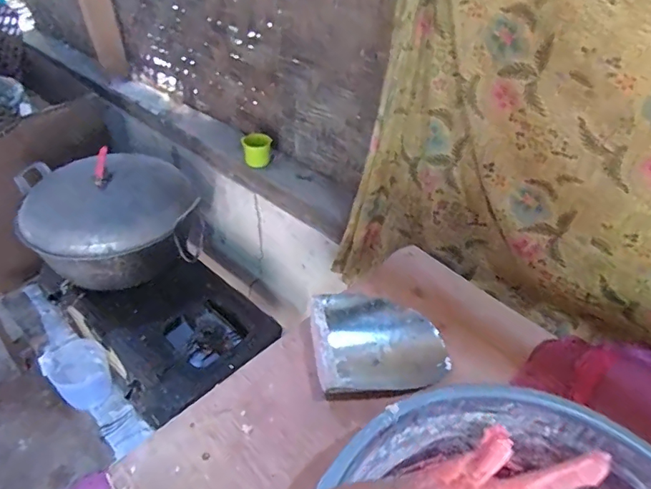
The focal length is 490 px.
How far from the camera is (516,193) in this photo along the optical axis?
2.746 ft

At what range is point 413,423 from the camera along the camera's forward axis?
0.545m

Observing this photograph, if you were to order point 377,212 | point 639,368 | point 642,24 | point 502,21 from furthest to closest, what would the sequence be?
point 377,212, point 639,368, point 502,21, point 642,24

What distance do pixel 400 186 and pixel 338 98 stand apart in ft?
1.057

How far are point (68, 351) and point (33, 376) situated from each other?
2.337 feet

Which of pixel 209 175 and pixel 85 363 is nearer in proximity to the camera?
pixel 85 363

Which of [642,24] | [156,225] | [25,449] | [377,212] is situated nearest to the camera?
[642,24]

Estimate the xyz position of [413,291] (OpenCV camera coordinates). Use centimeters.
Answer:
(16.3, 8.6, 91.3)

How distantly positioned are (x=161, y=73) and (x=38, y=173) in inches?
22.21

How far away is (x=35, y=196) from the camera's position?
1.322m

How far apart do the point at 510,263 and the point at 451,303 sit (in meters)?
0.143

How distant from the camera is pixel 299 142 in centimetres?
132.1

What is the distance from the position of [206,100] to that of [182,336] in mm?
775

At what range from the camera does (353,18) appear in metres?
1.036

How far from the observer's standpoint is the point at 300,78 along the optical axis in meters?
1.239

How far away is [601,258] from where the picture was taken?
793mm

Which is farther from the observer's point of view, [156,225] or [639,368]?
[156,225]

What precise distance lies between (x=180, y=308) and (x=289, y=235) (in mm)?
366

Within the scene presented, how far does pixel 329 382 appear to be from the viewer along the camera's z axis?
2.236 ft

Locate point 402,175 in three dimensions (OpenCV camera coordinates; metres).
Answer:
(0.160, -0.144, 1.019)

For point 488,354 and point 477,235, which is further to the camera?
point 477,235

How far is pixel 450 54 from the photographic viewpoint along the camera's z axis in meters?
0.793

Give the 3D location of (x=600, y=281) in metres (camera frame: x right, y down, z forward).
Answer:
(0.446, 0.059, 0.812)
